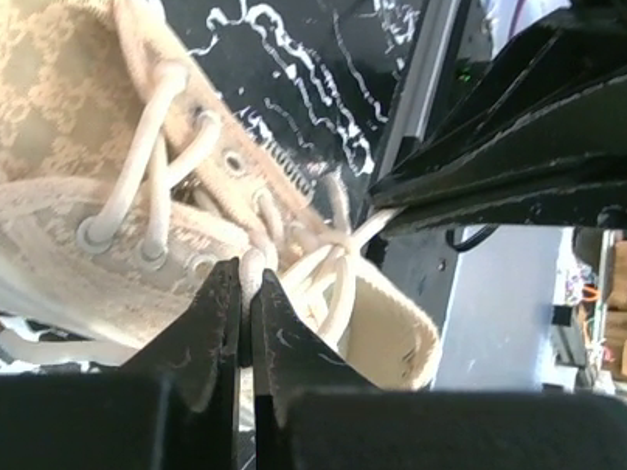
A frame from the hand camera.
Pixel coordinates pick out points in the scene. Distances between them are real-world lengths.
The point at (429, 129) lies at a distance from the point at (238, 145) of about 29 centimeters.
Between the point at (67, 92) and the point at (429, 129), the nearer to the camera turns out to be the point at (67, 92).
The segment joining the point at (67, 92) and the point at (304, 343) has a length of 10 centimeters.
